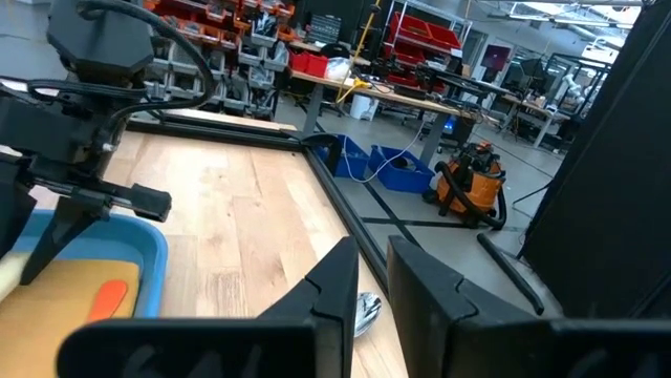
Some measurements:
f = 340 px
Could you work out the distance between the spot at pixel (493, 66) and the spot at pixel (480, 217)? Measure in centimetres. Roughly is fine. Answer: 320 cm
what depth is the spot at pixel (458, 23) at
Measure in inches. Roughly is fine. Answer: 192 in
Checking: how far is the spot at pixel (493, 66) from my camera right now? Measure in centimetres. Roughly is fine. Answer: 486 cm
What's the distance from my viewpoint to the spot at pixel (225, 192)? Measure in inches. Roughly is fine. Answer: 20 in
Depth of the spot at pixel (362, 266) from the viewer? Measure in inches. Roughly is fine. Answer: 17 in
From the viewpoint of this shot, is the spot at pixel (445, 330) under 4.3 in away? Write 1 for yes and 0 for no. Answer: 1
